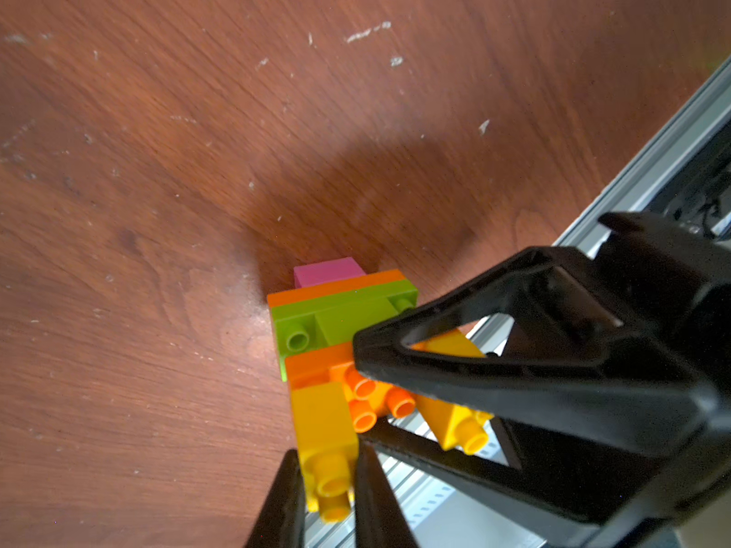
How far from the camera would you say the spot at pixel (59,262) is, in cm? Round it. 11 cm.
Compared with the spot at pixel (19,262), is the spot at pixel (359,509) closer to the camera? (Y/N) Y.
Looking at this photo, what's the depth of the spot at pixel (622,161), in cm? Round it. 21 cm.
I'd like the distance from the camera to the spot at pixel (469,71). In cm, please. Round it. 14 cm.
